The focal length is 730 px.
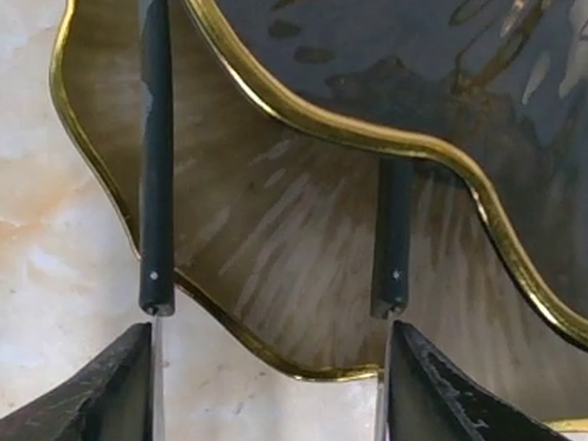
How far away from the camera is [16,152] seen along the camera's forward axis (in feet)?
0.67

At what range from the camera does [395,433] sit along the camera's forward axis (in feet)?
0.45

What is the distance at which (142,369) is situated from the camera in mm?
120

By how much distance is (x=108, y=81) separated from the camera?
17.2 centimetres

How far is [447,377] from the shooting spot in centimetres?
11.2

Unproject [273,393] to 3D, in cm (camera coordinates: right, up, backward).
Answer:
(-0.6, -4.9, -20.6)

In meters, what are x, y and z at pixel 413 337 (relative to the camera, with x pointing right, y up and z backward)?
(0.022, -0.021, -0.132)

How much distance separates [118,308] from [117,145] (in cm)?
5.4

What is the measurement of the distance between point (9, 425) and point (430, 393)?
5.8 cm

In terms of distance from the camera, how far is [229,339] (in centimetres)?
20.6

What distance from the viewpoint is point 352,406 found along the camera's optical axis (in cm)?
20.9

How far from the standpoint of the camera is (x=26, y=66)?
20.5cm

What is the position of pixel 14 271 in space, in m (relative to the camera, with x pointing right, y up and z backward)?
(-0.077, -0.014, -0.200)

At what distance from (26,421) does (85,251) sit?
11.4 centimetres

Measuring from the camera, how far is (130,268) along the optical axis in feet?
0.67
